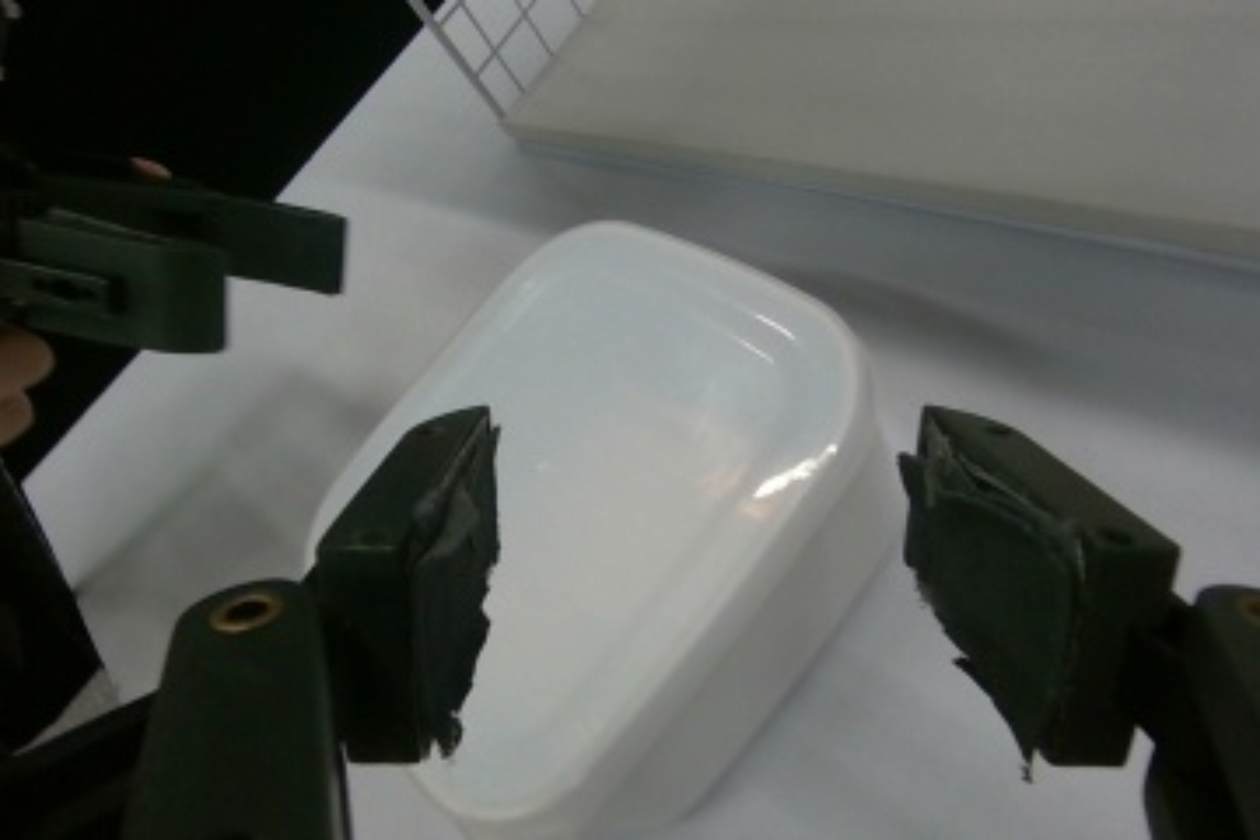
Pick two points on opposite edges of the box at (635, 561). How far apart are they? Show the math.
Real size ≈ 12.5 cm
Edges: (420, 375), (788, 694)
Size in the image = √((788 - 420)² + (694 - 375)²) = 487 px
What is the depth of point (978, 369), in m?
0.20
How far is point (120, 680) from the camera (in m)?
0.31
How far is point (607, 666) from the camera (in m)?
0.14
